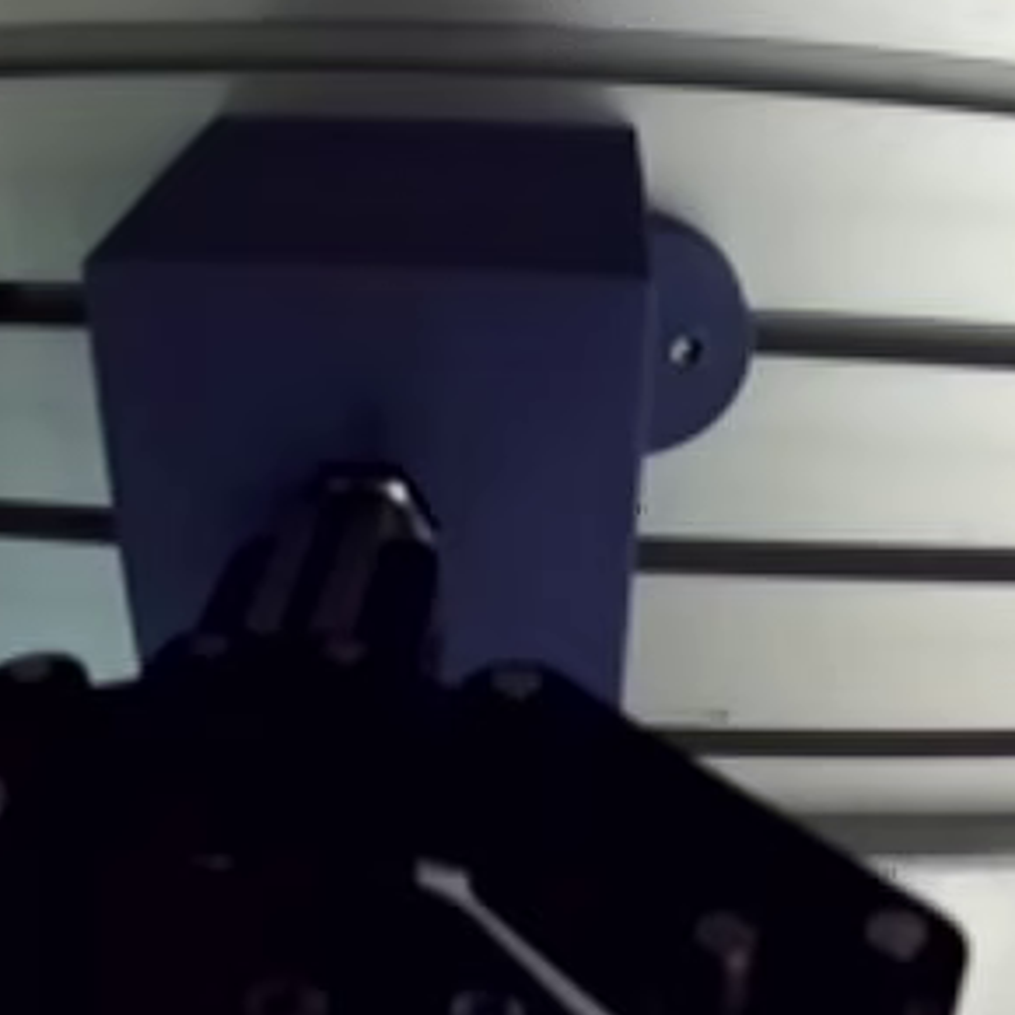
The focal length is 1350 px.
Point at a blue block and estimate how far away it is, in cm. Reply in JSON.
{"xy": [365, 285], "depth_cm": 16.8}
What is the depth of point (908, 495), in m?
0.26
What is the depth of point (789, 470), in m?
0.26
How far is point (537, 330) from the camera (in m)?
0.17
